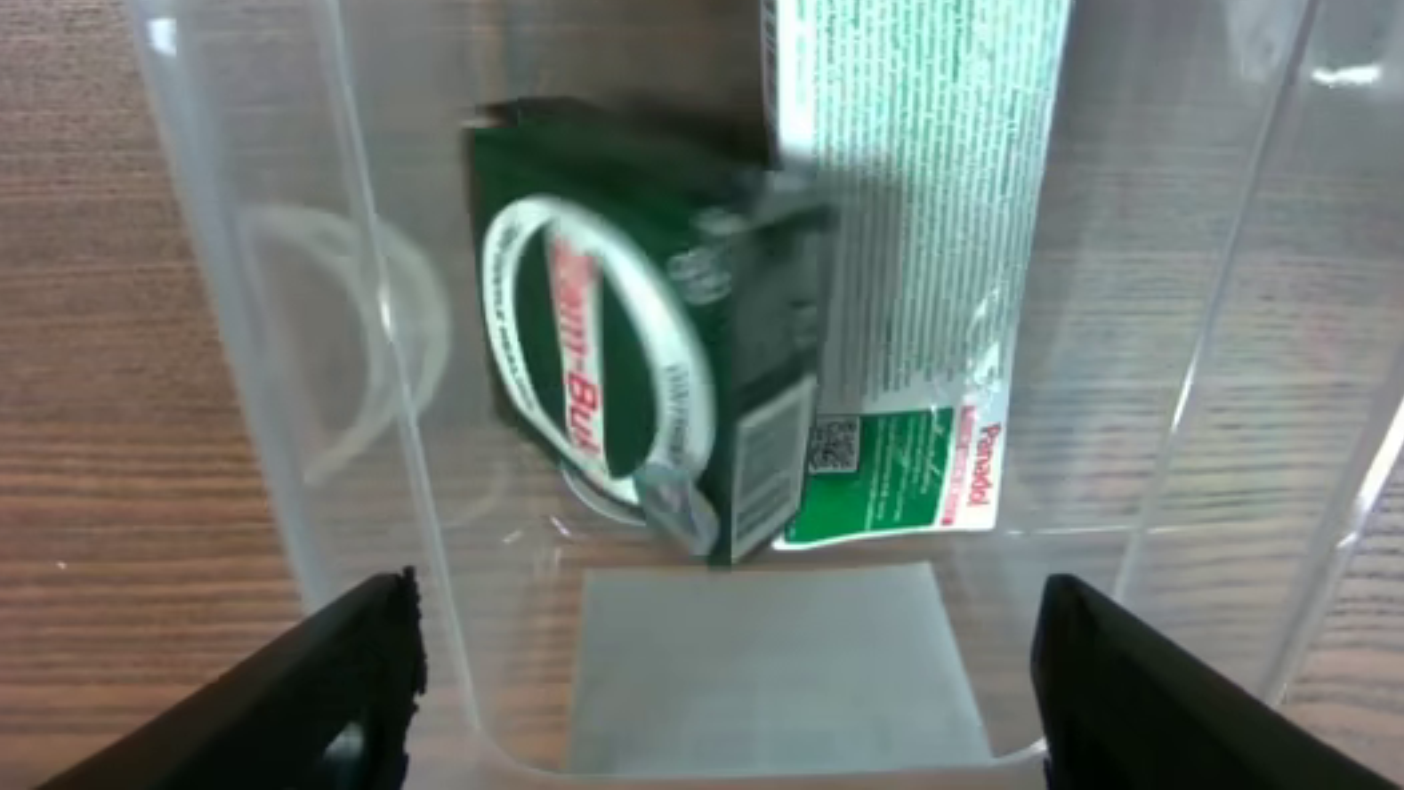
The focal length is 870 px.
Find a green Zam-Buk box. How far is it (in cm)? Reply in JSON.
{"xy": [652, 244], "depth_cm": 13.5}
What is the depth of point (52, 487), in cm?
21.9
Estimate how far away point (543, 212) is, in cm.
14.5
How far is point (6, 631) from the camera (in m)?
0.240
